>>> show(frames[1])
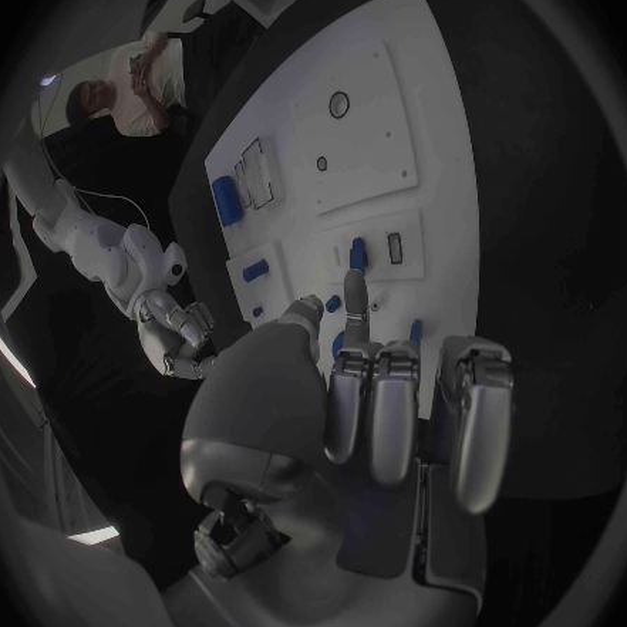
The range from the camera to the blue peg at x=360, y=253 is 162 millimeters.
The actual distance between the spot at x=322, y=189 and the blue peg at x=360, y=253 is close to 67 millimeters.
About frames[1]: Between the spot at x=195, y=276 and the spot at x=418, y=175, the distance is 566 millimeters.
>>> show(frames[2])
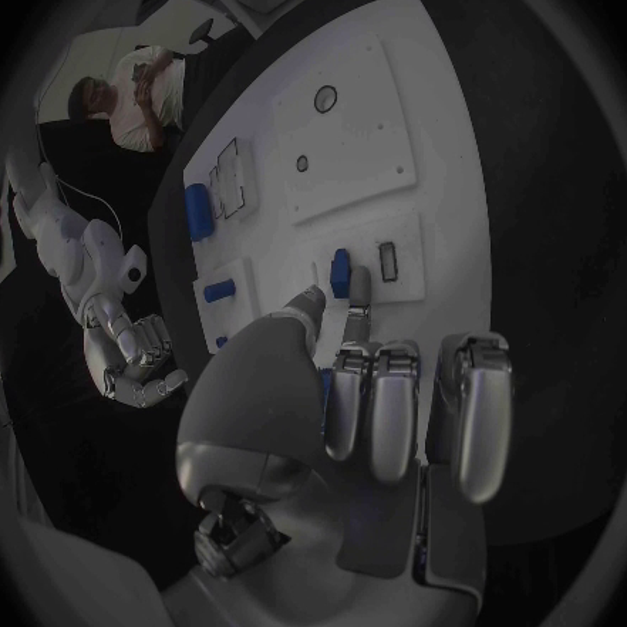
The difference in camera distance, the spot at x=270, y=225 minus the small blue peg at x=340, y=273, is 55 millimeters.
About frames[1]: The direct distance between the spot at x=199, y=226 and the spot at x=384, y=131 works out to 413 millimeters.
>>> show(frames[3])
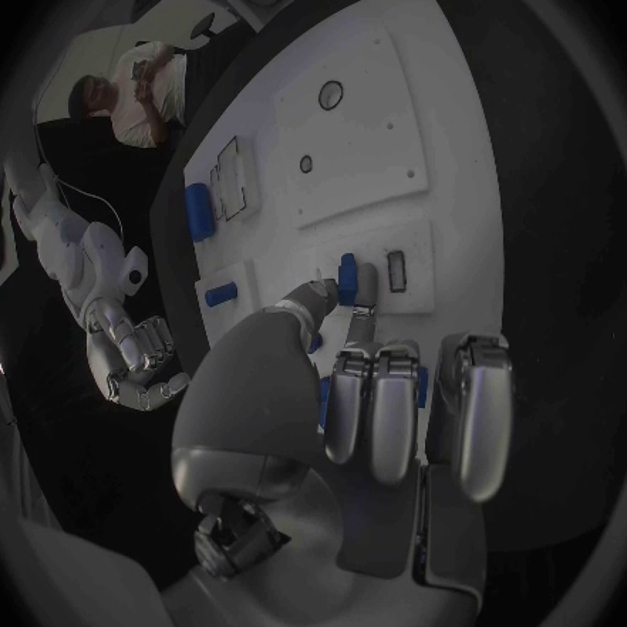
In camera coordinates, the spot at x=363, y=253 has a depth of 129 millimeters.
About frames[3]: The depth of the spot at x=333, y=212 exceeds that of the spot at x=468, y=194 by 46 millimeters.
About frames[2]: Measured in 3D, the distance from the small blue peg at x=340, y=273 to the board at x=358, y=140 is 81 millimeters.
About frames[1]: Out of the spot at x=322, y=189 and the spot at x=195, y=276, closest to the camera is the spot at x=322, y=189.
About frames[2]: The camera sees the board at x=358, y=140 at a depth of 116 millimeters.
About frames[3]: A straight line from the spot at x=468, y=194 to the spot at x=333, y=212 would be 93 millimeters long.
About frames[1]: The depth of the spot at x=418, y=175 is 128 millimeters.
